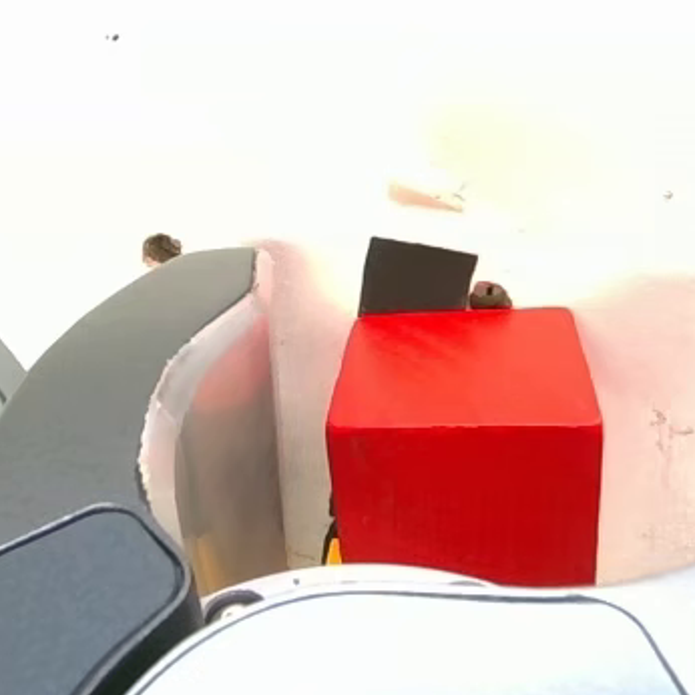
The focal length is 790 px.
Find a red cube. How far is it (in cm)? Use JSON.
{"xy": [467, 446], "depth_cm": 11.5}
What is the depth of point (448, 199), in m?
0.141
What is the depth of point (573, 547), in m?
0.119
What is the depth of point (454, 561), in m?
0.123
